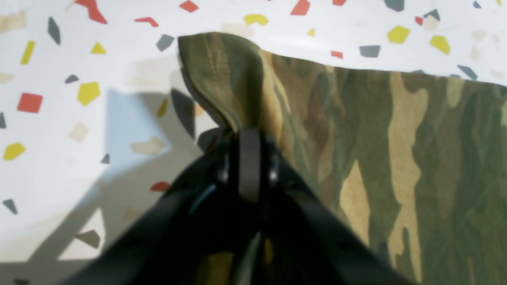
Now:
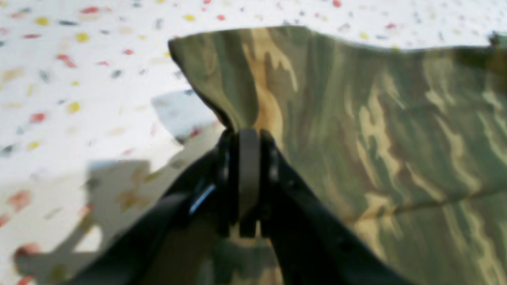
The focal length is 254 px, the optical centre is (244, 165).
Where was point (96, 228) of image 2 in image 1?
out of view
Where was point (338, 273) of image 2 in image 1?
on the gripper
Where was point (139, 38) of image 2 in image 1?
out of view
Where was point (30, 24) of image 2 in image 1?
out of view
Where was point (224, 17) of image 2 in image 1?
out of view
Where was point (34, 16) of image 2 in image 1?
out of view
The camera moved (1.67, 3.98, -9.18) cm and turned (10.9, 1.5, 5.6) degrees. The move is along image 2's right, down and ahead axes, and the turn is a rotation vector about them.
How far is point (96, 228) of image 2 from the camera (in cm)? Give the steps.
In image 1: out of view, so can't triangulate
Depth by eye ~ 17.0 cm
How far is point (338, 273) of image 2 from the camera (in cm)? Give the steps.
In image 1: it moves with the camera, so can't triangulate
Depth by eye ~ 5.5 cm
